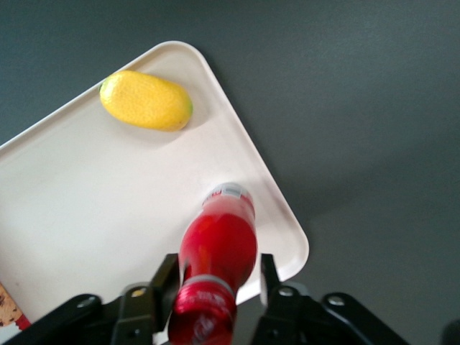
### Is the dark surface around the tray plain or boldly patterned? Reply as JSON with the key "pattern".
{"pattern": "plain"}

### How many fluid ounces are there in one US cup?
There are 8 US fluid ounces in one US cup.

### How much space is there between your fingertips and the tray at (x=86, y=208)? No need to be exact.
about 198 millimeters

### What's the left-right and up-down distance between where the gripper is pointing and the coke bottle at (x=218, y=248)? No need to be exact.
right 2 millimeters; up 14 millimeters

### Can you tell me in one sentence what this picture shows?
A black gripper is at a red bottle over a pale tray that also holds a yellow lemon-like fruit, all on a dark grey surface.

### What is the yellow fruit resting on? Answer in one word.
Tray

